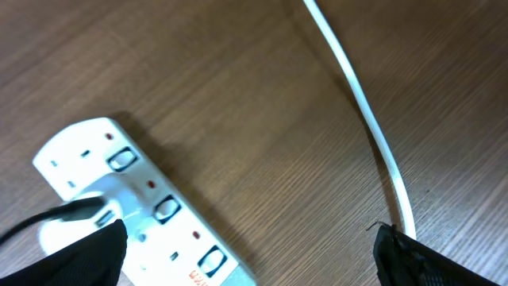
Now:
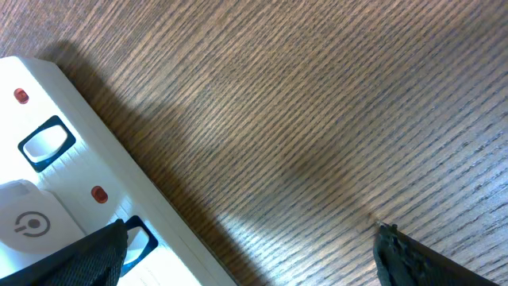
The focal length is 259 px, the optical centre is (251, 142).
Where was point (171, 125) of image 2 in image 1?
[183, 155]
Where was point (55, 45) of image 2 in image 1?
[117, 113]
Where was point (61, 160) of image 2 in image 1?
[131, 167]
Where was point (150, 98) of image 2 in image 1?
[173, 141]
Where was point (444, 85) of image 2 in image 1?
[301, 137]
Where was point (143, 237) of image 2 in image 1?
[174, 204]
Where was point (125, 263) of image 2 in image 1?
[164, 219]
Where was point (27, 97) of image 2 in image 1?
[112, 137]
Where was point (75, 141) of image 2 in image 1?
[139, 158]
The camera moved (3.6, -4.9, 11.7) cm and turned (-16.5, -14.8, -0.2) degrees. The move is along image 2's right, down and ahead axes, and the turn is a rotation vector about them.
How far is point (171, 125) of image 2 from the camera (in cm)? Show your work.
Match in image 1: (183, 155)
Lens distortion: small
Without the rotation = (183, 155) rotated by (16.5, 14.8, 0.2) degrees = (251, 80)
Disparity in x = 251 − 171 = 80 px
Pixels from centre = 251 − 251 = 0 px
Depth = (focal length × move right − pixels from centre × move ahead) ÷ disparity = (259 × 3.6 − 0 × 11.7) ÷ 80 = (932.4 − 0) ÷ 80 = 932.4 ÷ 80 = 11.7 cm
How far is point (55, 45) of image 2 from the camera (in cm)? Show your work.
Match in image 1: (117, 113)
Lens distortion: small
Without the rotation = (117, 113) rotated by (16.5, 14.8, 0.2) degrees = (187, 39)
Disparity in x = 187 − 55 = 132 px
Pixels from centre = 187 − 251 = -64 px
Depth = (focal length × move right − pixels from centre × move ahead) ÷ disparity = (259 × 3.6 − (-64) × 11.7) ÷ 132 = (932.4 − (-748.8)) ÷ 132 = 1681.2 ÷ 132 = 12.7 cm
